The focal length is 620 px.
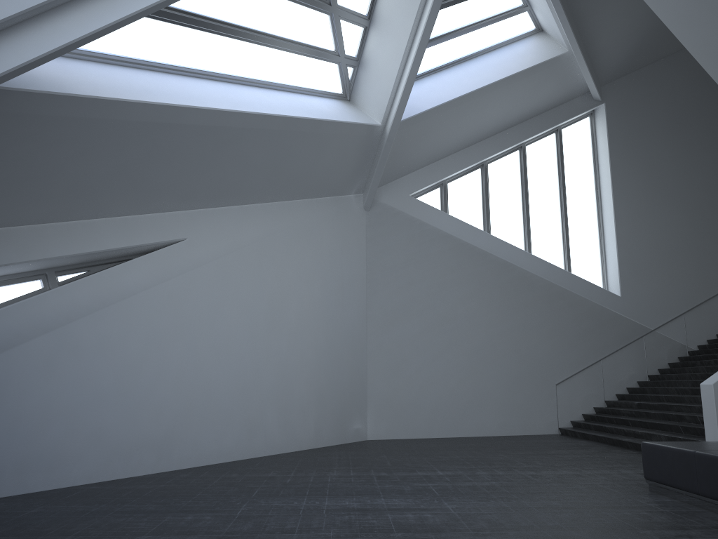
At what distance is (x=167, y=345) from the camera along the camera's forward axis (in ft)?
31.4

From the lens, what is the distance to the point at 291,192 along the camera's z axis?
12.8m

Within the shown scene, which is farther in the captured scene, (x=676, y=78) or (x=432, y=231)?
(x=676, y=78)

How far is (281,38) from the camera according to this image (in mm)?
11100

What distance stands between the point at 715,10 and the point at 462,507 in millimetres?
8715

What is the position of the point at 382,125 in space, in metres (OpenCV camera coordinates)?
(0.53, -3.22, 13.95)

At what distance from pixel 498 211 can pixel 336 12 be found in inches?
312

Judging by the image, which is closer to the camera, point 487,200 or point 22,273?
point 22,273

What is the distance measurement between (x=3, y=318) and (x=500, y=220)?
13.1 metres

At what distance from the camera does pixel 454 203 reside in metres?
17.2

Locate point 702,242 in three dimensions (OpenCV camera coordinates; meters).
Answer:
(10.44, -0.82, 18.87)

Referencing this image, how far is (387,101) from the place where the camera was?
1347cm

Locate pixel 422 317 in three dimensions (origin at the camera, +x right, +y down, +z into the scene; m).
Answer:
(1.59, 1.20, 15.59)

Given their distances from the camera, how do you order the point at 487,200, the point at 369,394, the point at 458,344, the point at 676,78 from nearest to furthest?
the point at 369,394 → the point at 458,344 → the point at 487,200 → the point at 676,78

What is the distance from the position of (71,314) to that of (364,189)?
863cm

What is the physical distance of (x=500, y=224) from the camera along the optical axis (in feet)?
57.4

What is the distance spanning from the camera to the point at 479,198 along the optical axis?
57.2 ft

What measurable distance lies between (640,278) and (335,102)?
10.4m

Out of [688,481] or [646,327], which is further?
[646,327]

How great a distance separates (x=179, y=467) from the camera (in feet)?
31.3

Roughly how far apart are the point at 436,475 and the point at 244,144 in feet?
20.1

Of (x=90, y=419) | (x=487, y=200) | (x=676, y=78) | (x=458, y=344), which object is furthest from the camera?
(x=676, y=78)

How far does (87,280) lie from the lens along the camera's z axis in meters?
8.56
